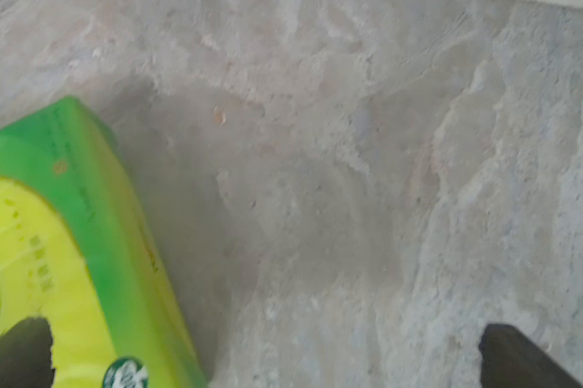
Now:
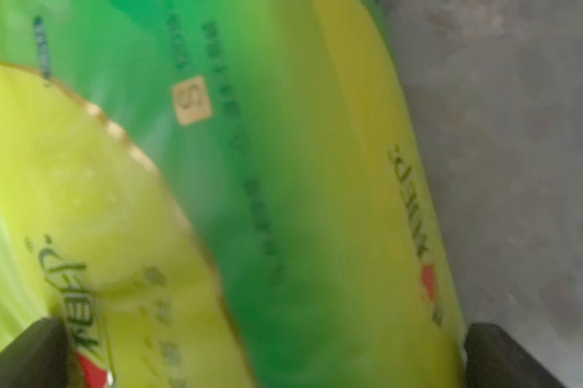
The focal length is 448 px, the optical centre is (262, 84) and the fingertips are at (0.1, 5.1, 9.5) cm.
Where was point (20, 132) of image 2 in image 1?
out of view
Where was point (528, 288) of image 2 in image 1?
[208, 289]
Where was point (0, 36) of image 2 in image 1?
out of view
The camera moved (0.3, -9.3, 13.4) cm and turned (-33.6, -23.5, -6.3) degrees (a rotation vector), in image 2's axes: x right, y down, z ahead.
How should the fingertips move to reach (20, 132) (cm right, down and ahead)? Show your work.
Match in image 1: out of view, so can't triangulate
Depth ≈ 7.9 cm
Right of the camera = (x - centre x) * depth / focal length = (20 - 262) * 7.9 / 448 = -4.3 cm
Down from the camera = (y - centre y) * depth / focal length = (132 - 84) * 7.9 / 448 = 0.8 cm
Offset = (right, down, depth) - fingertips = (-4.3, 0.8, 7.9) - (0.1, 5.1, 9.5) = (-4.4, -4.3, -1.6) cm
Between the fingers? no
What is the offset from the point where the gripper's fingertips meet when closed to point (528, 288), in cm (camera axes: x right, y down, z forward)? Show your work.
Match in image 1: (208, 289)
Lens distortion: small
Without the rotation = (208, 289) rotated by (33.6, 23.5, 6.3) degrees = (391, 15)
Parallax in y = 15 - 288 = -273 px
Pixels from centre = 15 - 84 = -69 px
Depth = (focal length * move down - pixels from centre * move ahead) / parallax = (448 * (-9.3) - (-69) * 13.4) / (-273) = (-4166.4 - (-924.6)) / (-273) = -3241.8 / (-273) = 11.9 cm
Right of the camera ≈ 7.1 cm
Down from the camera ≈ 5.0 cm
Offset = (right, down, depth) - fingertips = (7.1, 5.0, 11.9) - (0.1, 5.1, 9.5) = (7.0, -0.1, 2.4) cm
Between the fingers? no
